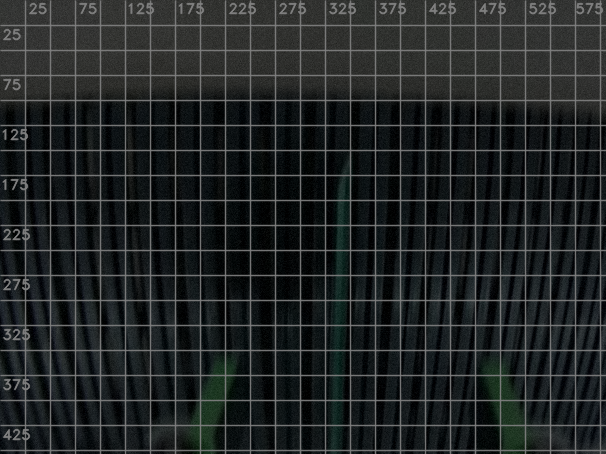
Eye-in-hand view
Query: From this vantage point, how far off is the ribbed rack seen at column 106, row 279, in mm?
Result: 184 millimeters
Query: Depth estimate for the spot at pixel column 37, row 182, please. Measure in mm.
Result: 168 millimeters
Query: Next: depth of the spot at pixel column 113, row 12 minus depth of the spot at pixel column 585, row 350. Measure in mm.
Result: -38 millimeters
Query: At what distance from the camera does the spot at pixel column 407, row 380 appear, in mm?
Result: 209 millimeters
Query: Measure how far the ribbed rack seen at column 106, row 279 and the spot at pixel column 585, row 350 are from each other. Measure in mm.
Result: 217 millimeters
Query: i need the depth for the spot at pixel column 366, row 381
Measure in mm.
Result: 209 millimeters
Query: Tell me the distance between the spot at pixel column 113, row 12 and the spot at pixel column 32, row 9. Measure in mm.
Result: 36 millimeters
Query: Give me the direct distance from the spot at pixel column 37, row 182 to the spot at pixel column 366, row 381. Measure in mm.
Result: 152 millimeters
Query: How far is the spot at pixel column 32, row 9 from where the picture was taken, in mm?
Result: 175 millimeters
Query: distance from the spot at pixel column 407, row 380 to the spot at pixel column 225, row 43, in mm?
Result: 157 millimeters
